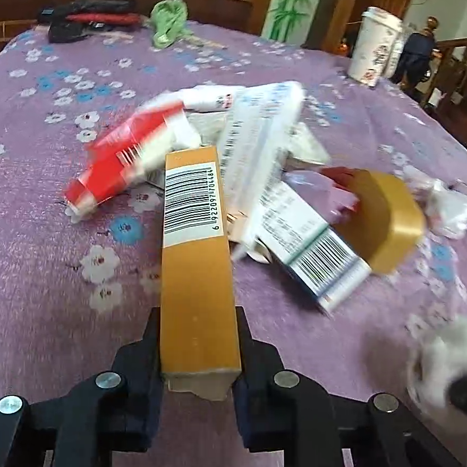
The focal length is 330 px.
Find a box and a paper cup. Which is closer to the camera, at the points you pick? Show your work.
Box: pixel (200, 349), depth ≈ 8.9 cm
Paper cup: pixel (380, 28), depth ≈ 50.2 cm
Comparison: 8.9 < 50.2
Closer to the camera: box
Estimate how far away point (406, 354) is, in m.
0.178
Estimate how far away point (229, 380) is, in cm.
8.8
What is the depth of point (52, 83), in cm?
33.6
